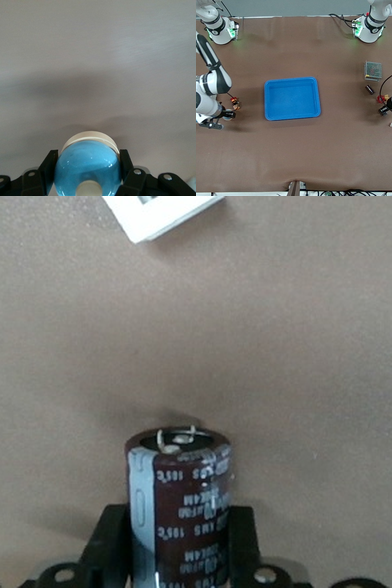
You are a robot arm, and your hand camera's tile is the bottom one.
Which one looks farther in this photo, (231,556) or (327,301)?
(327,301)

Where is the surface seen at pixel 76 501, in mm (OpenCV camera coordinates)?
(-39, 36, 172)

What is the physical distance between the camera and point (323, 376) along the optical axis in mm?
162

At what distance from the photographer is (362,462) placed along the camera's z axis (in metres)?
0.17

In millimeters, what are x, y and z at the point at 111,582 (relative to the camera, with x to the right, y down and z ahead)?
(-22, 49, 138)

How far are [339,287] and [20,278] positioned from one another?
0.10 metres

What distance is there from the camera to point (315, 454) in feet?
0.55

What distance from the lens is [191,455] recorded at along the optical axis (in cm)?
13.9

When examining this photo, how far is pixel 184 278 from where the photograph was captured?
6.14 inches

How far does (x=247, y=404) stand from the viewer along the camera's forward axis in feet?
0.54

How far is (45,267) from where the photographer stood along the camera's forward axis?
0.510ft

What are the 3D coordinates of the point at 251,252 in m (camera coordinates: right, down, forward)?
(0.017, -0.042, 0.154)

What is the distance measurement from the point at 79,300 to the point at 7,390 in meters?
0.04

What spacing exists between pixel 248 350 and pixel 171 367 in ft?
0.08

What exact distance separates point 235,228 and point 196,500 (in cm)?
8.0

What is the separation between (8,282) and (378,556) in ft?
0.49

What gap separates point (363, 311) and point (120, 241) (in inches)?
3.04

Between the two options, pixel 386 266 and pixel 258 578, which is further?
pixel 386 266

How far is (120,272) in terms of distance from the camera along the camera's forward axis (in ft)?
0.51

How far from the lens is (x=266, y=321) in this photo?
0.520 feet

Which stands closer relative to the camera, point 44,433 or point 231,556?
point 231,556
